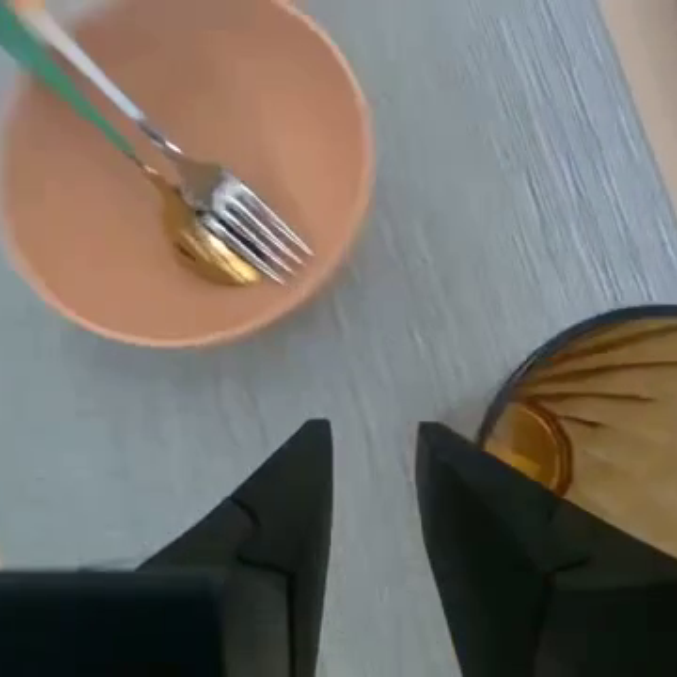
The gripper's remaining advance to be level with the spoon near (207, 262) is 19.3 cm.
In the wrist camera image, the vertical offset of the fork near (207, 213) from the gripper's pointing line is 1.1 cm up.
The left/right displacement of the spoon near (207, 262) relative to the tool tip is 6.4 cm to the left.
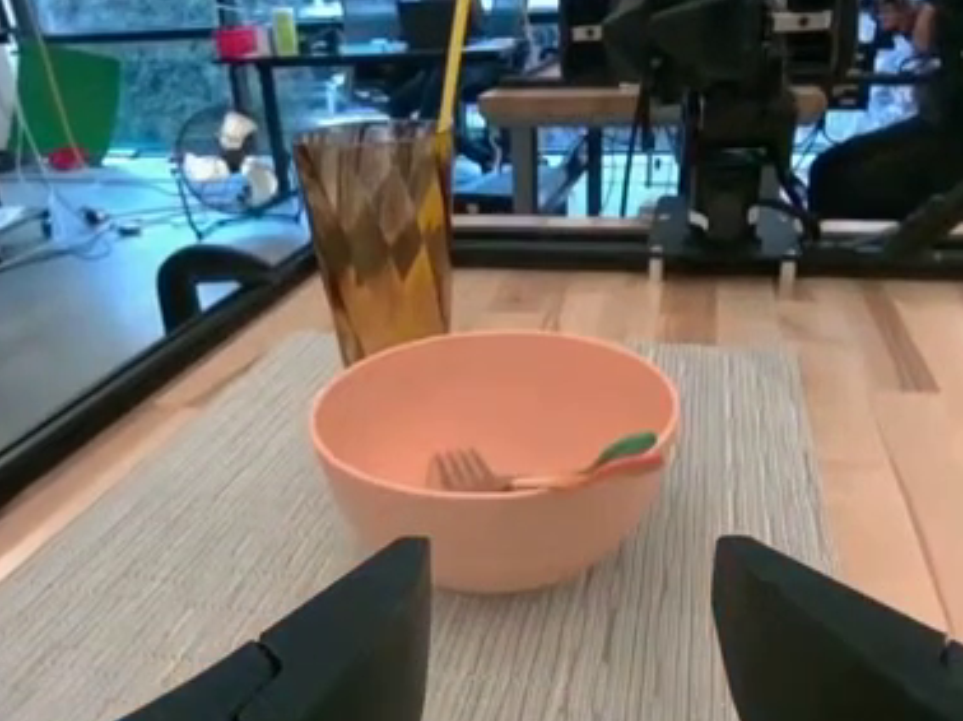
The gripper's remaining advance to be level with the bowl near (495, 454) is 27.3 cm.
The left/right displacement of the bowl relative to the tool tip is 1.5 cm to the left.
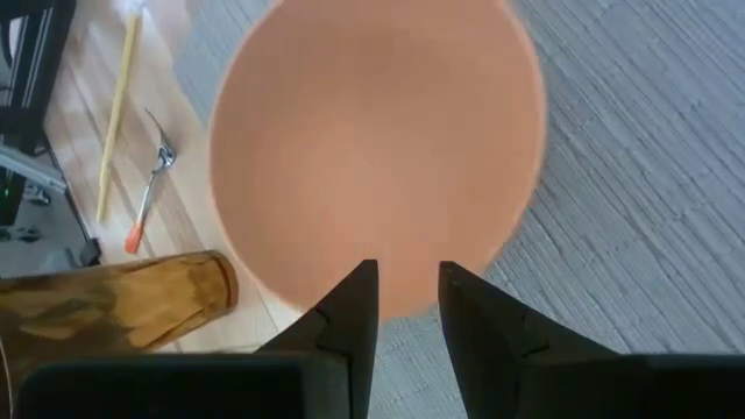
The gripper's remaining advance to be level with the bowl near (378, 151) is 12.5 cm.
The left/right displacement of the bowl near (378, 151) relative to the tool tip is 0.8 cm to the left.
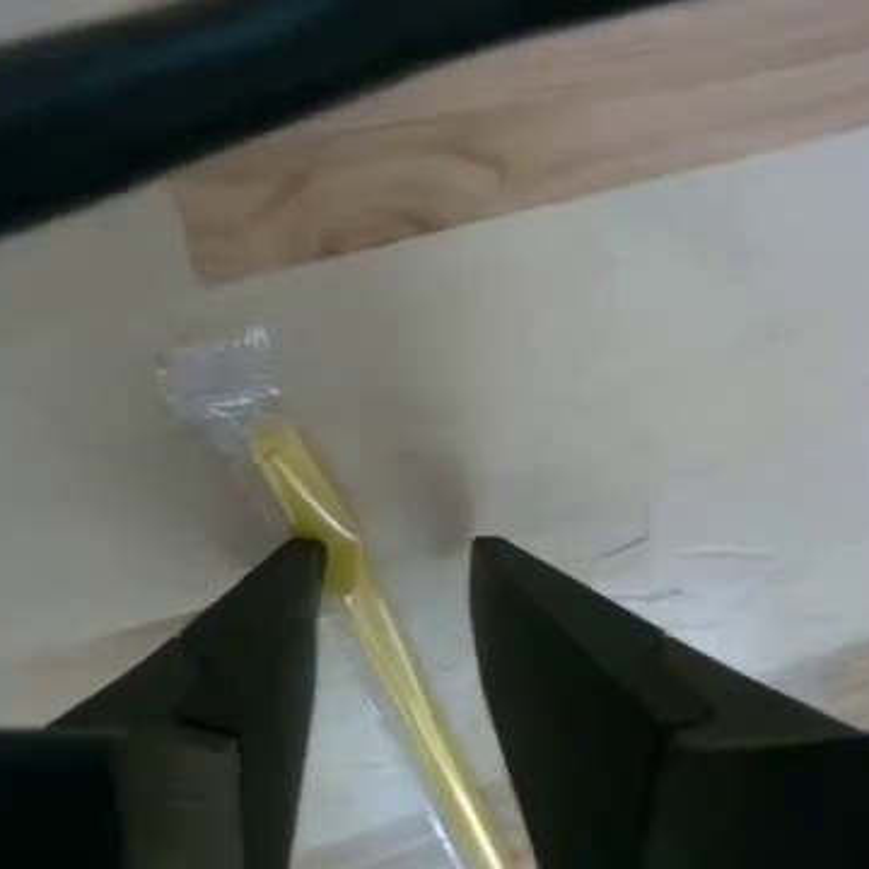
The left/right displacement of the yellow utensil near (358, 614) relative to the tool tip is 0.6 cm to the left.
